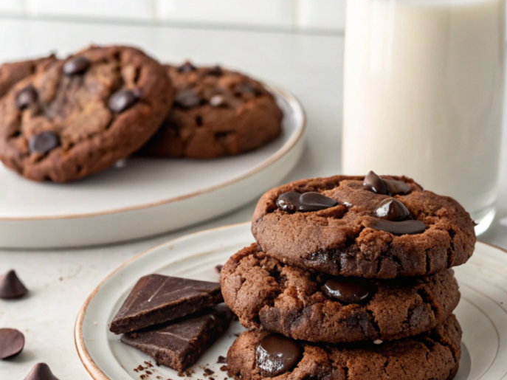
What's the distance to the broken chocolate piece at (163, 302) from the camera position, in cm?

35.8 cm.

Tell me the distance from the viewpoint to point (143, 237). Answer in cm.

45.0 cm.

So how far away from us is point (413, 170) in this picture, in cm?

43.0 cm.

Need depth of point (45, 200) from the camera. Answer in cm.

46.6 cm.

